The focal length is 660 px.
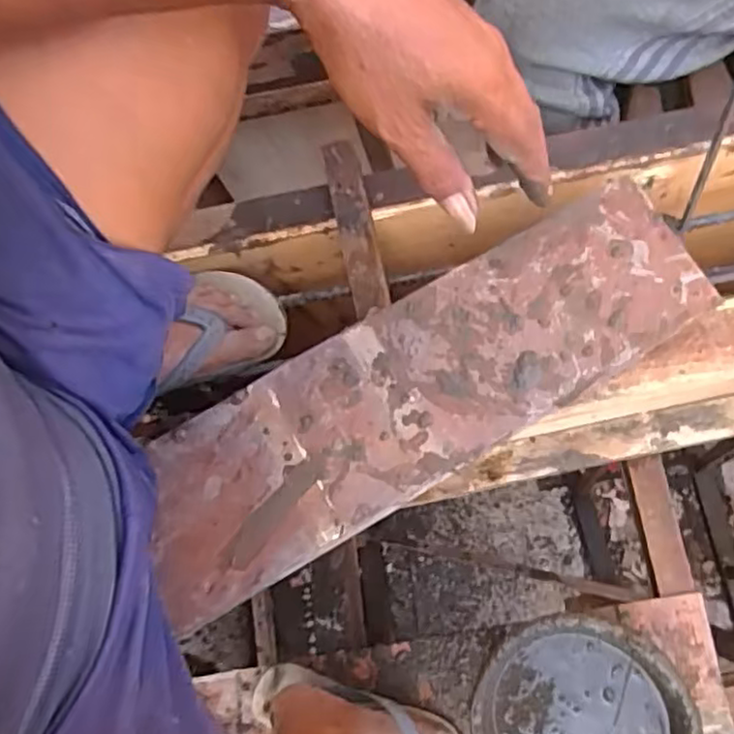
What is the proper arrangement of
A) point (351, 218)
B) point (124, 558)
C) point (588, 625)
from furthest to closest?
point (588, 625) > point (351, 218) > point (124, 558)

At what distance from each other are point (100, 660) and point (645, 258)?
0.481 metres

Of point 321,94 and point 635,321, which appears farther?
point 321,94

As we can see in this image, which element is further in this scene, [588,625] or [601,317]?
[588,625]

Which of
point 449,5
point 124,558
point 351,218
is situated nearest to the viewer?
point 449,5

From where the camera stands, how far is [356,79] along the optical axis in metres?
0.311

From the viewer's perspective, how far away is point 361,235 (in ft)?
2.052

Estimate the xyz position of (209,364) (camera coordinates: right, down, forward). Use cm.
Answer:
(-13.4, -0.1, 64.7)

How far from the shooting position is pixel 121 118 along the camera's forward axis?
0.393 meters

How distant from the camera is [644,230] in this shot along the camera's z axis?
0.535 metres

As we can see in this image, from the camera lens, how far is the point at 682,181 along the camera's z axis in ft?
2.081

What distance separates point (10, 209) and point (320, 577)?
70.3cm

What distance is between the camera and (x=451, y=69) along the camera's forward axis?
30.6 centimetres

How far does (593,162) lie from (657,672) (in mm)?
562

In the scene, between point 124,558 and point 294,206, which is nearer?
point 124,558

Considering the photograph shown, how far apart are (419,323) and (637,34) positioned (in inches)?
14.64

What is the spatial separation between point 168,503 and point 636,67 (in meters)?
0.608

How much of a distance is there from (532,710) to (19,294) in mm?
665

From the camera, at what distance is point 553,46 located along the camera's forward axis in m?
0.633

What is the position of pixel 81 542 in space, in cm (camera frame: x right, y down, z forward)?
(-15.1, 9.9, 40.5)

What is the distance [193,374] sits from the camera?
2.126ft

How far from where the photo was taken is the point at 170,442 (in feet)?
1.880

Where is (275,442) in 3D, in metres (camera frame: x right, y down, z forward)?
(-0.065, 0.061, 0.551)
